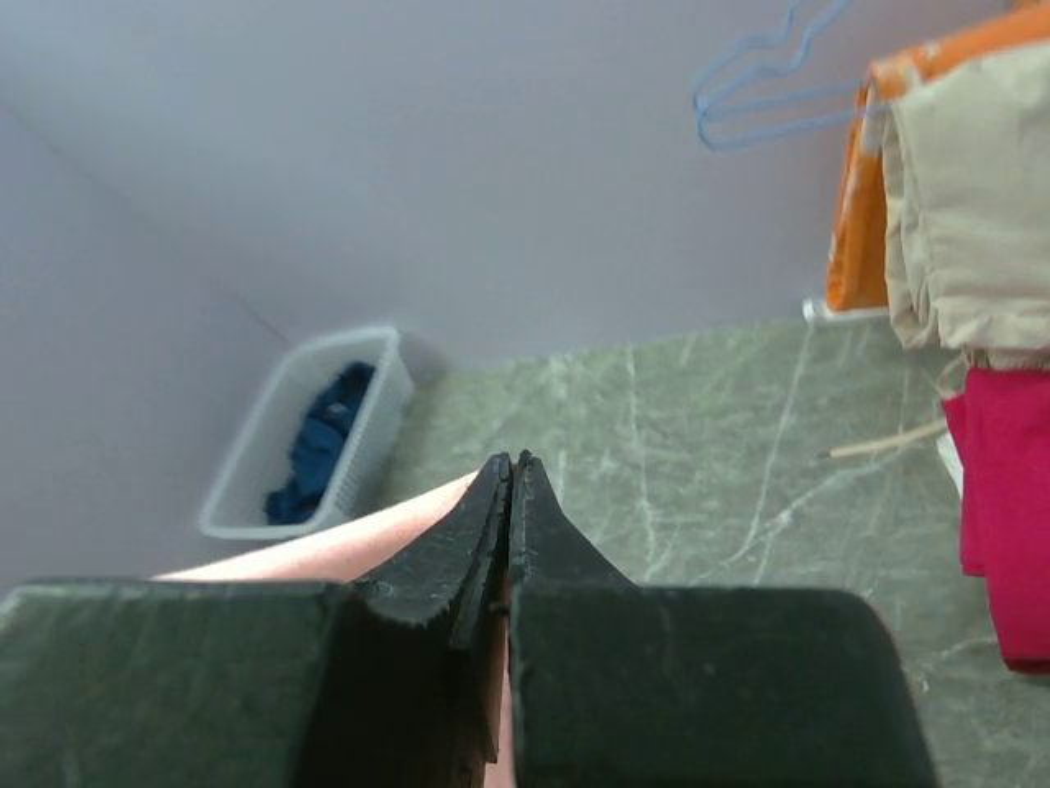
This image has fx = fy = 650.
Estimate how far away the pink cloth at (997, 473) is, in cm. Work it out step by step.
True span ~ 20.9 cm
Endpoints: (997, 371), (997, 637)
Span in the image = 637 - 371 = 266 px
Depth = focal length * true span / span in the image = 650 * 20.9 / 266 = 51.1 cm
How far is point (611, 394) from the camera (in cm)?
85.4
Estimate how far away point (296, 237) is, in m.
0.88
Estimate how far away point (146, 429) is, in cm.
89.4
